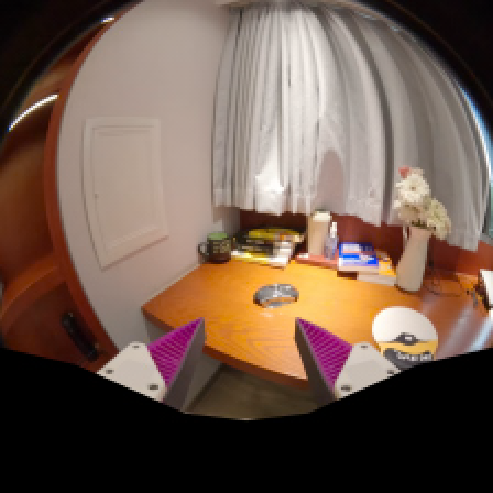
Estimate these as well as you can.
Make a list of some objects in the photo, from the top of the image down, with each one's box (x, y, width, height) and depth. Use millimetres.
- beige cylindrical container: [308, 211, 24, 44], 649 mm
- clear spray bottle: [324, 222, 15, 38], 629 mm
- dark mug: [198, 233, 33, 29], 691 mm
- blue book: [339, 242, 40, 31], 613 mm
- yellow book: [357, 249, 39, 37], 512 mm
- yellow book: [231, 249, 62, 17], 693 mm

